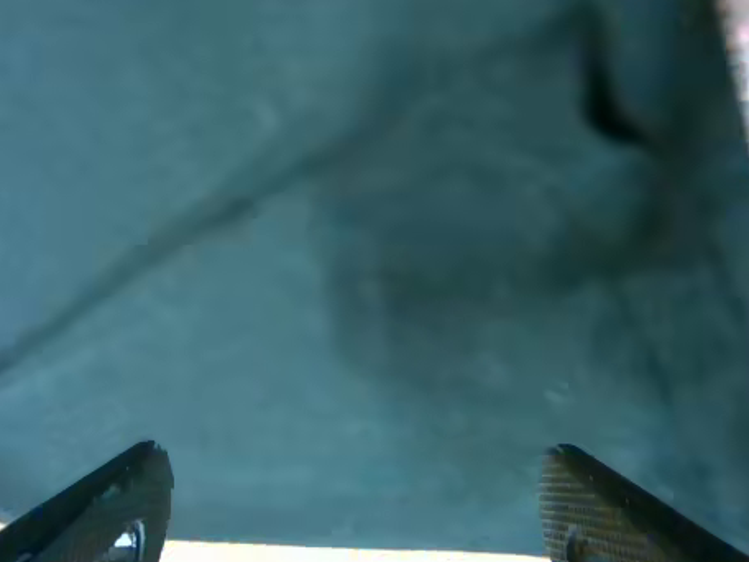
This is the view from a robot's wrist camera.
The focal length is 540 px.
tool-frame move to the dark fabric @ (x=324, y=229) (cm; count right and up and forward as positive): (-0.7, 2.6, 5.5)
